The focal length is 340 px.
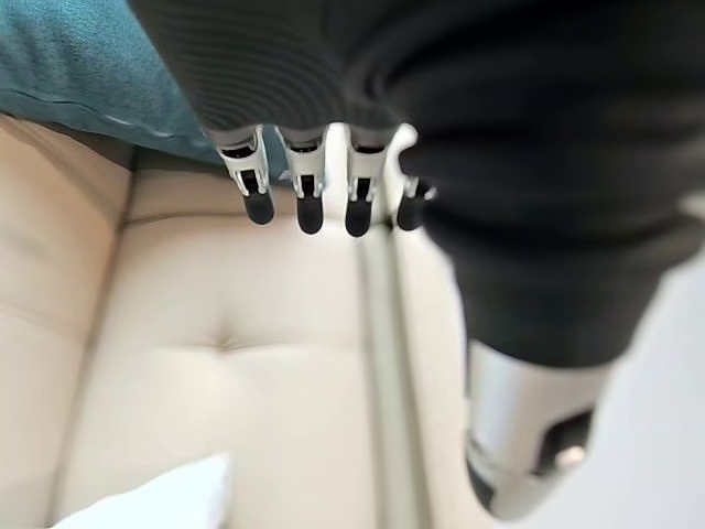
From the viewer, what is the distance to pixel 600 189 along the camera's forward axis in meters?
0.05

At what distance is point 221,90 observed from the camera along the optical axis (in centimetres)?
8.0

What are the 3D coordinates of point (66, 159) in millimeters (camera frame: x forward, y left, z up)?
(426, 362, 154)

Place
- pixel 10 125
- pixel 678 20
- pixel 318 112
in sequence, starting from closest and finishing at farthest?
pixel 678 20 → pixel 318 112 → pixel 10 125

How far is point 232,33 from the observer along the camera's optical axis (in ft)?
0.20

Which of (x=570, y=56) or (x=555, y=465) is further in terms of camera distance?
(x=555, y=465)

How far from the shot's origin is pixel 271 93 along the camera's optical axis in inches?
3.05

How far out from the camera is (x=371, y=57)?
0.06m

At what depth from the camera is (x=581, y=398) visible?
6.2 centimetres

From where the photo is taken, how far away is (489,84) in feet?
0.15

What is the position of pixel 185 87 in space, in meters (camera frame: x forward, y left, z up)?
(0.082, 0.041, 0.046)

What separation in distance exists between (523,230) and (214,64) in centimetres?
6.8

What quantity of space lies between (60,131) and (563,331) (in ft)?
1.84

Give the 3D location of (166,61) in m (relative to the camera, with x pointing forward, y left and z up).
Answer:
(0.073, 0.041, 0.047)

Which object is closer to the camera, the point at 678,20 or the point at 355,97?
the point at 678,20

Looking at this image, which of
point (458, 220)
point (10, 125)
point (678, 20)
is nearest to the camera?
point (678, 20)

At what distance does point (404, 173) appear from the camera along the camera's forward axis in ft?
0.22

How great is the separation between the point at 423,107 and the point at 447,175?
1.1cm

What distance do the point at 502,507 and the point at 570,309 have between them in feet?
0.18

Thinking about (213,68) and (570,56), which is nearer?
(570,56)

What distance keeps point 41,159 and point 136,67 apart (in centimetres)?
16.3

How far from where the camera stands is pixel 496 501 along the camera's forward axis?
8.0cm

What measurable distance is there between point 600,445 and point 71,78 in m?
0.72
